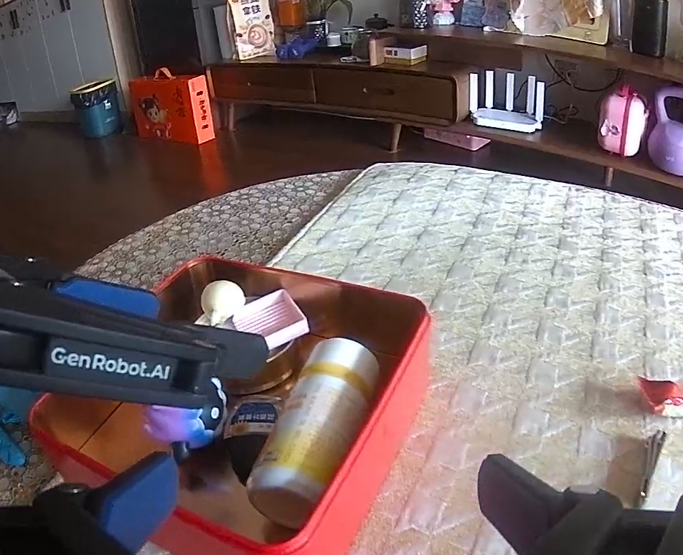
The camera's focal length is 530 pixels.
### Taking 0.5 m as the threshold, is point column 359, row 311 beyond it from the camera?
no

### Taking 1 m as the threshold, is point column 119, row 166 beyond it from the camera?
yes

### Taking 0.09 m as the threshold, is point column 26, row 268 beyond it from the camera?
yes

